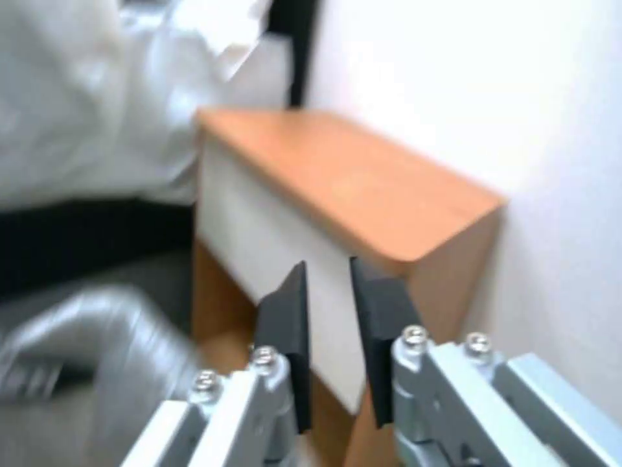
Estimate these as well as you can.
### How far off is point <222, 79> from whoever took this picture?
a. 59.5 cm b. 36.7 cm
a

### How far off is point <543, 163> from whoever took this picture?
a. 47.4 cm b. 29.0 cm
a

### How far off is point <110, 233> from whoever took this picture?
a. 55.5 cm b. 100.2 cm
a

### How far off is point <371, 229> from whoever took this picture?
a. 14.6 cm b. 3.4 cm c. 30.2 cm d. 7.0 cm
c

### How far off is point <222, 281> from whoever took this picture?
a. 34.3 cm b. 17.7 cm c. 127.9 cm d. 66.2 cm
d

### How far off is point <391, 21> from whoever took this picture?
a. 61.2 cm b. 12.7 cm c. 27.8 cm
a

